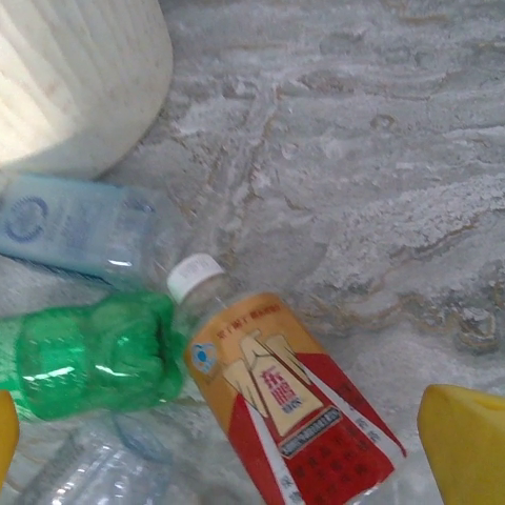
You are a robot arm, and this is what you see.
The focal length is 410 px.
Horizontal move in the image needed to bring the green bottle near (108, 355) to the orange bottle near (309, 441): right.
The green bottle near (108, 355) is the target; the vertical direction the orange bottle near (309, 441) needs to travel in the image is up.
